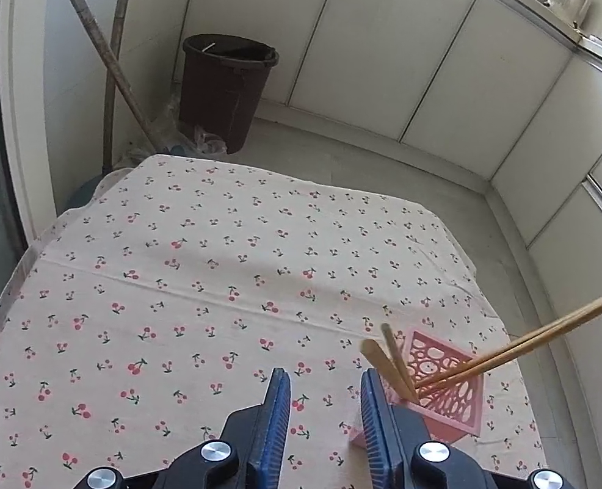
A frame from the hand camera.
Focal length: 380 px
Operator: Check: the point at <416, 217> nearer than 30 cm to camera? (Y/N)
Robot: N
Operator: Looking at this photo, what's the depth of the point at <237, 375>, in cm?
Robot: The camera is 32.6 cm from the point at <237, 375>.
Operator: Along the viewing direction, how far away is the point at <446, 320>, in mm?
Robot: Around 448 mm.
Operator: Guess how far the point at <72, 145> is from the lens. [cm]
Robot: 62.0 cm from the camera.
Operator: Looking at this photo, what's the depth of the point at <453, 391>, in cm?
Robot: 29.0 cm, roughly.
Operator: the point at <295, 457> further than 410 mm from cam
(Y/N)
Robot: N
